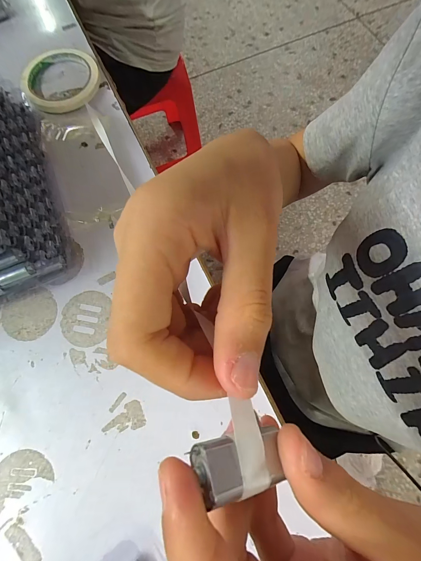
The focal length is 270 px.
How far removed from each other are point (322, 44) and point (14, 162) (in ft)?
5.449

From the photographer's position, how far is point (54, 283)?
0.274m

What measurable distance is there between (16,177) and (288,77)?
4.832 feet

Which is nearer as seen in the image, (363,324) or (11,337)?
(363,324)

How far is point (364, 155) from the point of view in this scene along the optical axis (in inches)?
8.68

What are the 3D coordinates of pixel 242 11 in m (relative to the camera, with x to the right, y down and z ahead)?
(0.171, -1.428, 1.410)

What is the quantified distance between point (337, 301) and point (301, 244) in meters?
0.905

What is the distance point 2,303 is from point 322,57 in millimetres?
1711

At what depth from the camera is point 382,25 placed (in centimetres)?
134.8

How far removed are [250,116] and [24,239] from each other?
1.289 m

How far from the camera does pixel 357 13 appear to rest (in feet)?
4.483

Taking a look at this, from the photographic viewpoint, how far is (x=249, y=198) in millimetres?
94

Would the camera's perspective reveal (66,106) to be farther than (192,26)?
No

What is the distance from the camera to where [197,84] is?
128.4 centimetres

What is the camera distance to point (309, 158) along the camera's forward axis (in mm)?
258

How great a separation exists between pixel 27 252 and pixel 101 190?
10.9 cm

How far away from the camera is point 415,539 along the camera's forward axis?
81mm

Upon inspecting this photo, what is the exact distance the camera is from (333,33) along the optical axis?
134.3 centimetres

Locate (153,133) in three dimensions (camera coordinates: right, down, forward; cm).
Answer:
(-26.6, -68.1, 123.2)

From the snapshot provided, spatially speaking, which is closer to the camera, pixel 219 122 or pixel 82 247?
pixel 82 247

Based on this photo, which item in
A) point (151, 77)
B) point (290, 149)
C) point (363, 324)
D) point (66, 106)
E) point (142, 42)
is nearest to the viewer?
point (363, 324)

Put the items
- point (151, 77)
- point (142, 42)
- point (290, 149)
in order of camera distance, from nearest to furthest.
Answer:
1. point (290, 149)
2. point (142, 42)
3. point (151, 77)

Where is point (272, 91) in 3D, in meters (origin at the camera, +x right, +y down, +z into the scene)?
(0.298, -0.910, 1.279)
